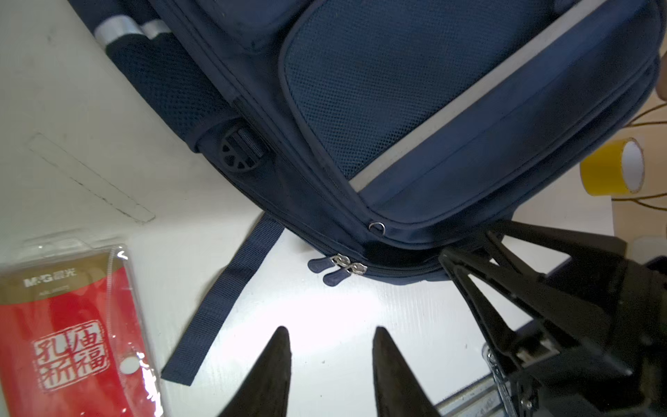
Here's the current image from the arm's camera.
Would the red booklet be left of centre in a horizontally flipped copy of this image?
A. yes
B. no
B
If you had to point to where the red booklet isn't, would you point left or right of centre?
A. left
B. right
B
